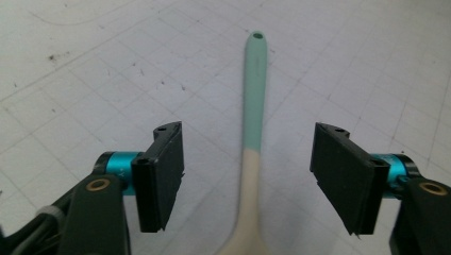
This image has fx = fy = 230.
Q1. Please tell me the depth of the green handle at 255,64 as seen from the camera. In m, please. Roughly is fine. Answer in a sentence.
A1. Measured from the camera, the green handle at 255,64 is 0.16 m away.

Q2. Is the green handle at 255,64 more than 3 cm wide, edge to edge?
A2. no

